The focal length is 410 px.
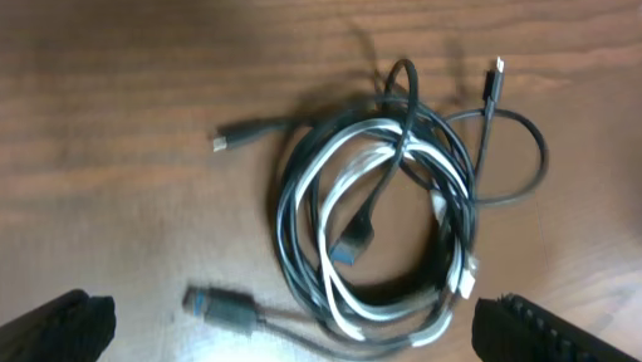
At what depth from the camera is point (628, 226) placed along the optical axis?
1.155ft

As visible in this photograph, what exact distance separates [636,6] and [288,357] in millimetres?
398

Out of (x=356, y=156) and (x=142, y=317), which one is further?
(x=356, y=156)

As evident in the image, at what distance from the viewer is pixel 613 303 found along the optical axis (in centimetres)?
34.5

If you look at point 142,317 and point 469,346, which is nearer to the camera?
point 142,317

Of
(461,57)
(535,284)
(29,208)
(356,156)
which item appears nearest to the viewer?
(29,208)

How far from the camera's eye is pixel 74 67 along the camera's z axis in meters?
0.197

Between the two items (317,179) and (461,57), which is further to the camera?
(461,57)

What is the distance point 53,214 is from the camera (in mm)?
193

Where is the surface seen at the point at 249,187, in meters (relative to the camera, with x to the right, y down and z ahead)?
(-0.041, 0.004, 0.231)

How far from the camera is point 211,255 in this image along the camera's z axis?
0.731ft

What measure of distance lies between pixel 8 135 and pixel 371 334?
23.0 centimetres

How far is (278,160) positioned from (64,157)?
0.365 feet

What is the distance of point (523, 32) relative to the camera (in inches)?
12.17

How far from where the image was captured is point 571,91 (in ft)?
1.074

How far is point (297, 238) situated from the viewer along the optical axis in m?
0.232

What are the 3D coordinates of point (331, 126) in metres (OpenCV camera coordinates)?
(0.005, -0.031, 0.235)

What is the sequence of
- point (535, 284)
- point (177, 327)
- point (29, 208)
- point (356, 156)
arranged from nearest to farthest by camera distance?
point (29, 208) < point (177, 327) < point (356, 156) < point (535, 284)

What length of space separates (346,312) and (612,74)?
0.968 ft

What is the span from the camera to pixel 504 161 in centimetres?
30.1

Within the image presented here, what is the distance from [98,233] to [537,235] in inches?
11.67

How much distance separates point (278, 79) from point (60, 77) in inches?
4.46

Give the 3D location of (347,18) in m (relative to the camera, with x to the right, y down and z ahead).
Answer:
(0.016, -0.102, 0.254)
